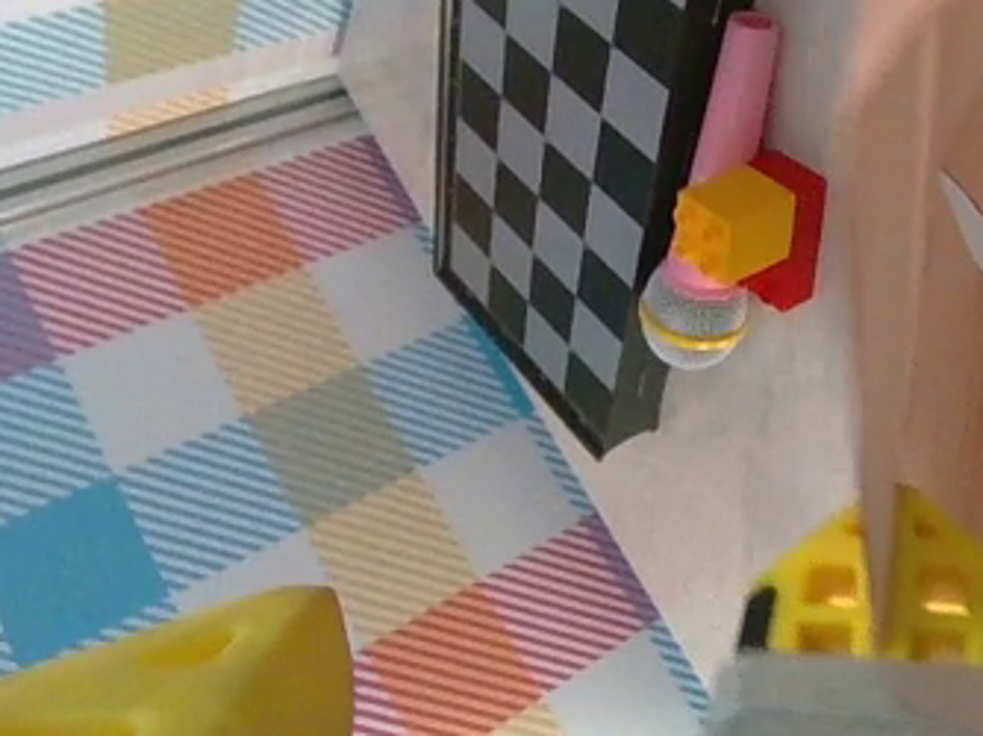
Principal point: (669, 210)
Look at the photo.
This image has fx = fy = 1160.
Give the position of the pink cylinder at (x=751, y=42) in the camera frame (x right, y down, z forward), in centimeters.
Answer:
[3.4, -6.9, 47.5]
